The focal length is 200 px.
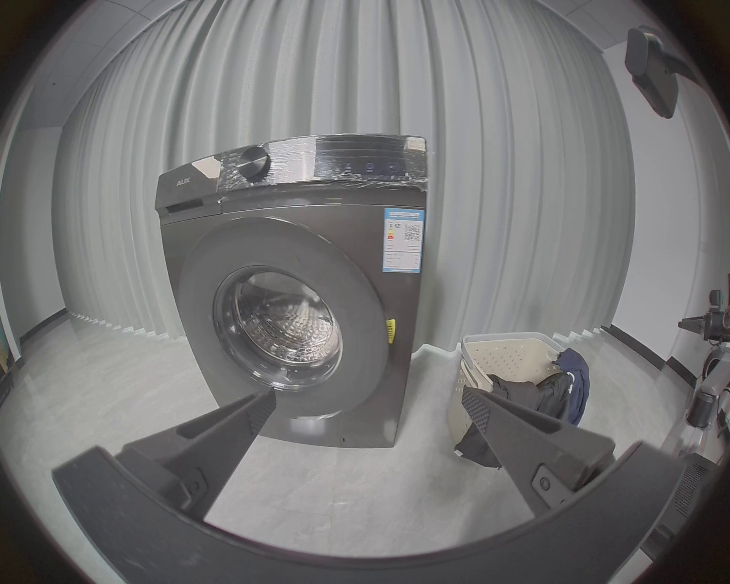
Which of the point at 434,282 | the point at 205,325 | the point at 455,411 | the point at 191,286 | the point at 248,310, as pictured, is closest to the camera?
the point at 191,286

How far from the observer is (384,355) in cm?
35.2

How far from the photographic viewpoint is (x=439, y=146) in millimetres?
722

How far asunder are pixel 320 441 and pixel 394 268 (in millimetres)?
584

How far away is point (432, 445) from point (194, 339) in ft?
2.591

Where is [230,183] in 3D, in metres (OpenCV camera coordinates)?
(-0.241, -0.194, 0.286)

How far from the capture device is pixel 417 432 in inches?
24.04

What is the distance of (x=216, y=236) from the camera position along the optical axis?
12.12 inches

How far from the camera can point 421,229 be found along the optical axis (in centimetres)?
32.0

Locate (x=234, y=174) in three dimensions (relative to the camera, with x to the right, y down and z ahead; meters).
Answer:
(-0.233, -0.211, 0.284)

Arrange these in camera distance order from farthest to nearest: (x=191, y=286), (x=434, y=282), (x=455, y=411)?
(x=434, y=282), (x=455, y=411), (x=191, y=286)

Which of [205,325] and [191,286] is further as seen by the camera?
[205,325]

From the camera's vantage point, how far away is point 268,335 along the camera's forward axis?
557mm

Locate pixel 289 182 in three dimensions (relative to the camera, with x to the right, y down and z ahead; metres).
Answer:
(-0.123, -0.179, 0.288)

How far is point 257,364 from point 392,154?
1.814 ft

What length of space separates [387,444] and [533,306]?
1127 millimetres

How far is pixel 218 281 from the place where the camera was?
1.155 ft

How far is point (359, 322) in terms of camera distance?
0.342m

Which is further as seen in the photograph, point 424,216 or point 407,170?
point 424,216

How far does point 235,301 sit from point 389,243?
400 mm

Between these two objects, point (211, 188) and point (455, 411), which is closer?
point (211, 188)

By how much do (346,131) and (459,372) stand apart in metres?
1.021

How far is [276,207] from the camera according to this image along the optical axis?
308mm
